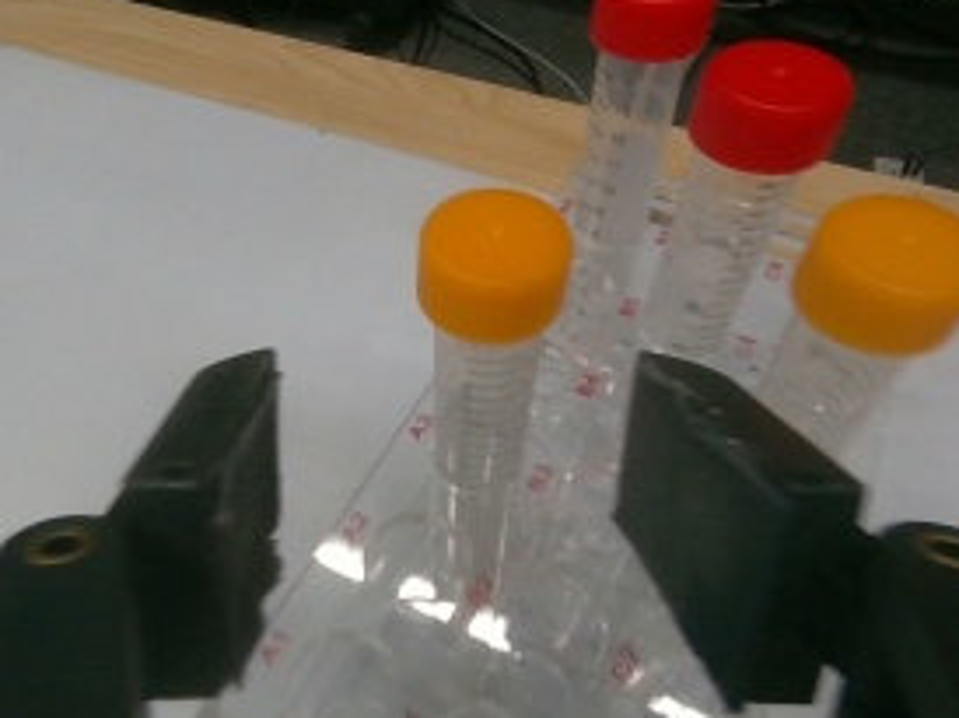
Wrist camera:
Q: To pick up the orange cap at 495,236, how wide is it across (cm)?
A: 1.9 centimeters.
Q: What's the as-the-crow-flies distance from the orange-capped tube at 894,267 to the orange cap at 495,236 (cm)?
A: 4.9 centimeters.
